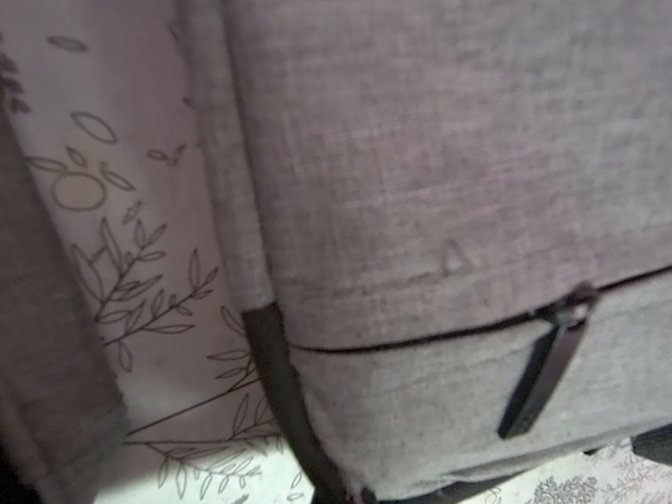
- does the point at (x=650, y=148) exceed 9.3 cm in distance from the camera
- no
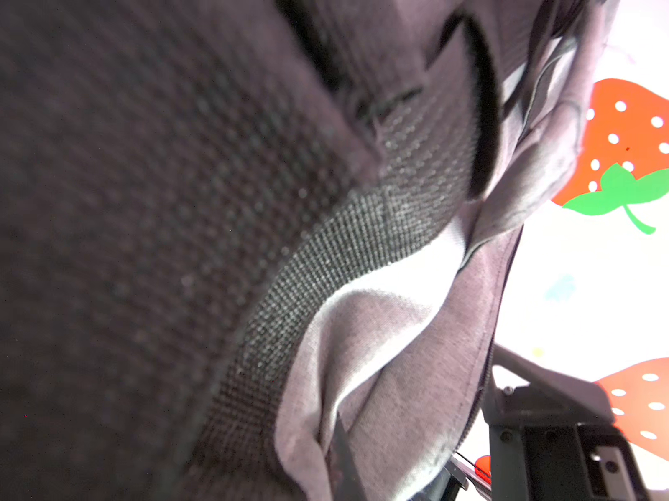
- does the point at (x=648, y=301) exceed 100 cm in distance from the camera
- no
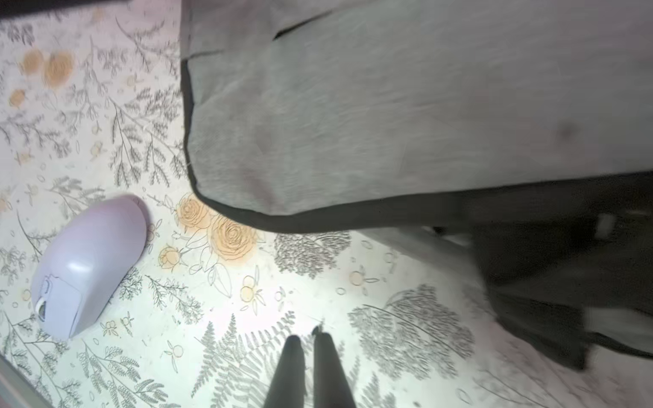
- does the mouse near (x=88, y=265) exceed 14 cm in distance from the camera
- yes
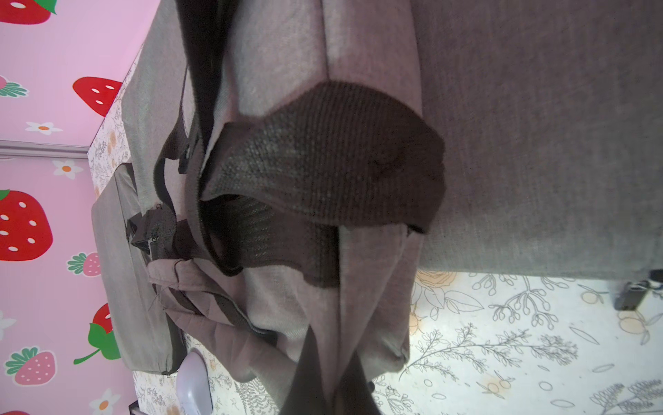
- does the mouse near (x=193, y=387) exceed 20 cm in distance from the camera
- yes
